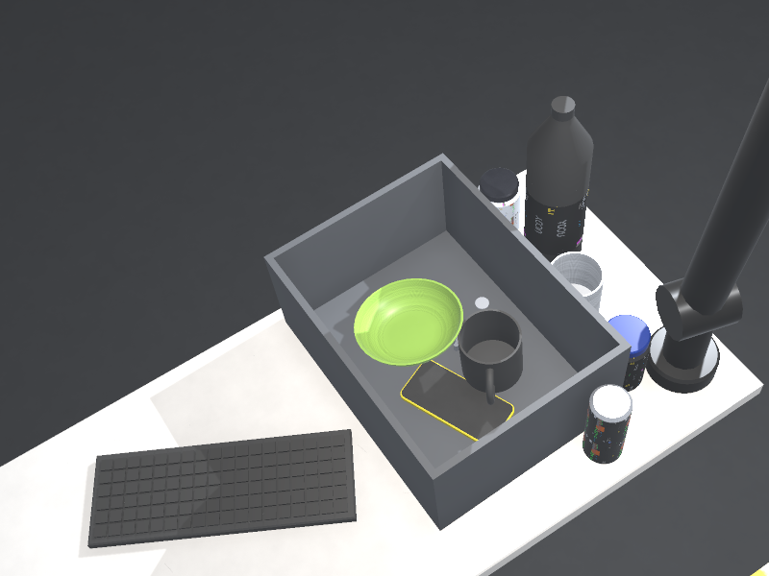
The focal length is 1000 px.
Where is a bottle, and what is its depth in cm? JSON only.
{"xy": [558, 181], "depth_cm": 133.3}
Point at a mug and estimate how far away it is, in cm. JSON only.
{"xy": [490, 345], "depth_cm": 142.0}
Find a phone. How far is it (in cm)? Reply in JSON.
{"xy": [455, 401], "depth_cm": 138.7}
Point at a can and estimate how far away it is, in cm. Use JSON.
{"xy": [607, 423], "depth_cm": 122.4}
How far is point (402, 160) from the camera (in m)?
2.794
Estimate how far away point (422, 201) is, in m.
1.468
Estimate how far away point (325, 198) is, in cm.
274.6
